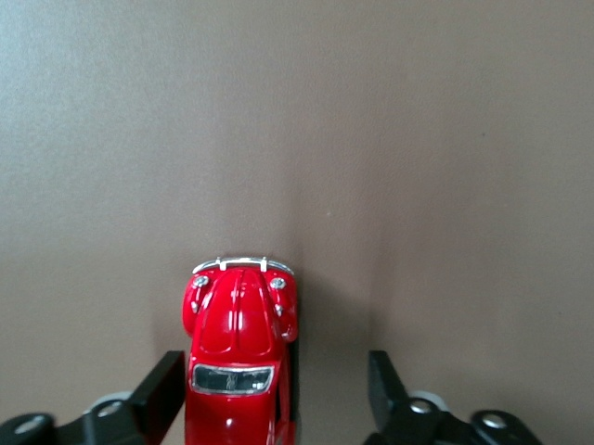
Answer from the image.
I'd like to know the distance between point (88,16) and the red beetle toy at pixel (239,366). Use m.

0.157 metres or so.

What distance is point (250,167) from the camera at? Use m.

About 0.156 metres.

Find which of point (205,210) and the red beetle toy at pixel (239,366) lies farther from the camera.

I'd go with point (205,210).

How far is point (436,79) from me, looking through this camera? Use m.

0.153 metres.

